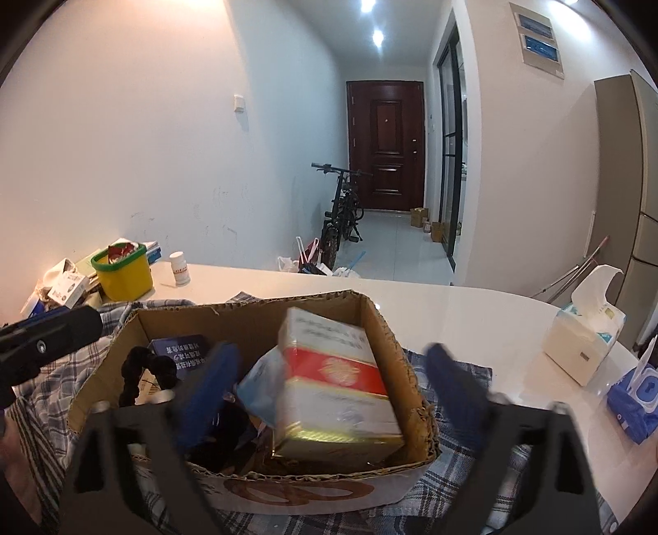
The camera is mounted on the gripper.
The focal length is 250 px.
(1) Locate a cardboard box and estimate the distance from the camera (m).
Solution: (383, 325), 0.16 m
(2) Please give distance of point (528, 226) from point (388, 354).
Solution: 1.53 m.
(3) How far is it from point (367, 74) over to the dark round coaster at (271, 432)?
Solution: Can't see any dark round coaster.
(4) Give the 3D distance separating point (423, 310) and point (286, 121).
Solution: 1.77 m.
